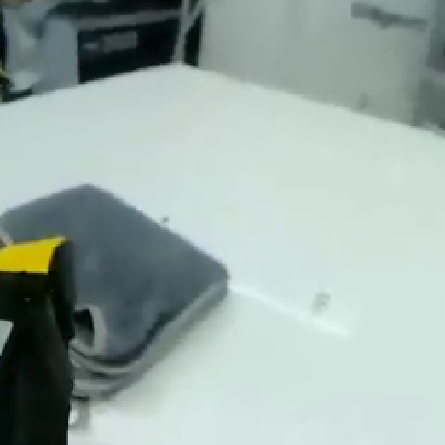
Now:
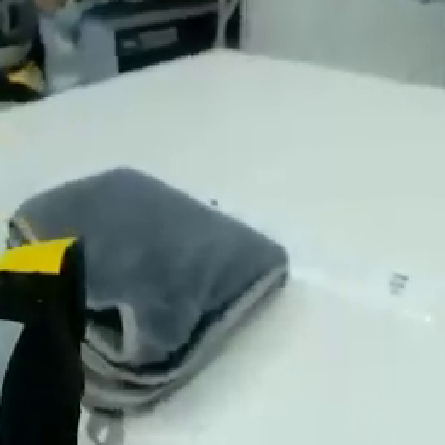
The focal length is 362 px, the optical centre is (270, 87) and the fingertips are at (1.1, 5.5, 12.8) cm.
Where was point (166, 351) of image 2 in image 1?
[127, 347]
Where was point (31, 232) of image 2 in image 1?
[8, 238]
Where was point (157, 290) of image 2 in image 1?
[120, 295]
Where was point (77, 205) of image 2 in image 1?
[50, 216]
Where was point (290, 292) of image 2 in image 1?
[228, 303]
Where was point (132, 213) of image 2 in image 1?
[97, 226]
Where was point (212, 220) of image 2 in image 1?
[164, 237]
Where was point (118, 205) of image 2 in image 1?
[85, 218]
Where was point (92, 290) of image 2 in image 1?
[78, 290]
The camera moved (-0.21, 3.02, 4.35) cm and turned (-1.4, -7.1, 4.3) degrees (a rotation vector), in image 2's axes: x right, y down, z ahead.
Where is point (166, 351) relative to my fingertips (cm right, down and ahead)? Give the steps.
In image 1: (127, 347)
Lens distortion: too large to triangulate
Depth ≈ 15.1 cm
Right of the camera ≈ -5.6 cm
Down from the camera ≈ 14.2 cm
From the fingertips = (right, down, depth) − fingertips = (-5.6, 14.2, 15.1) − (1.1, 5.5, 12.8) = (-6.7, 8.7, 2.3) cm
If I closed now, would that point be between the fingertips? no
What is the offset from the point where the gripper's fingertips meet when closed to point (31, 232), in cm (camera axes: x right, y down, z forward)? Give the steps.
In image 1: (8, 238)
Lens distortion: too large to triangulate
Depth ≈ 20.6 cm
Right of the camera ≈ -17.4 cm
Down from the camera ≈ 10.6 cm
From the fingertips = (right, down, depth) − fingertips = (-17.4, 10.6, 20.6) − (1.1, 5.5, 12.8) = (-18.5, 5.1, 7.8) cm
If I closed now, would that point be between the fingertips? no
